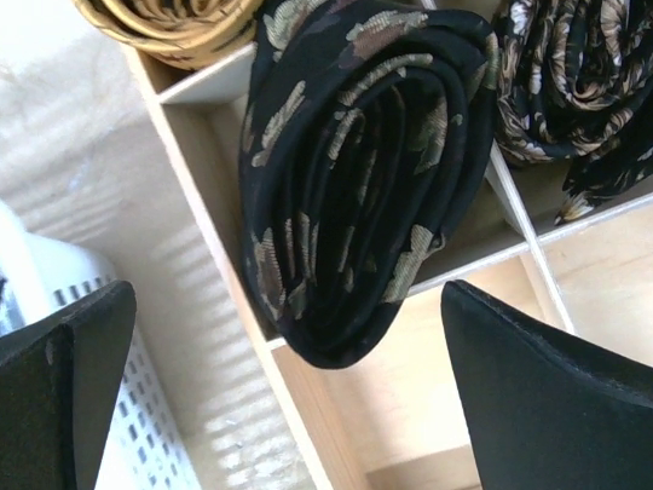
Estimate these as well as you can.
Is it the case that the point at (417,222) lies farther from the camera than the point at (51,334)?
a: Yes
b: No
a
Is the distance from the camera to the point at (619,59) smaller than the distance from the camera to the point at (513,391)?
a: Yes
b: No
b
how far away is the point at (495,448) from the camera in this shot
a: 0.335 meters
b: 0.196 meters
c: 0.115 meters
c
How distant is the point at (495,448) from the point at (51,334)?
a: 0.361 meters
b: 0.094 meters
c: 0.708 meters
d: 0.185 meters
b
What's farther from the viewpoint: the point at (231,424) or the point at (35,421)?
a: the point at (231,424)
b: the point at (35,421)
a
